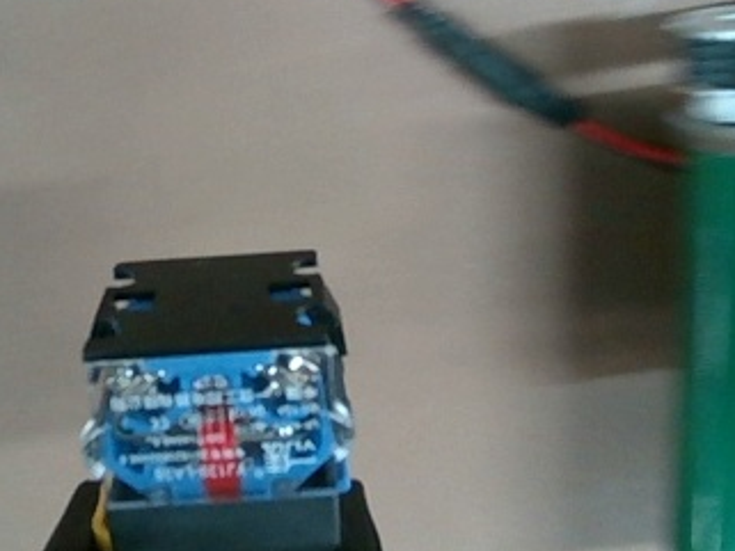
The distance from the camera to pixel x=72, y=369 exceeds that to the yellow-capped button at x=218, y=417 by 15.2 cm.
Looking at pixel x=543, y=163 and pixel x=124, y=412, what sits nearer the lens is pixel x=124, y=412.
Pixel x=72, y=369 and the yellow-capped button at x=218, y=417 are 16.9 cm apart.
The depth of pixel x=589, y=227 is 27.6 cm.
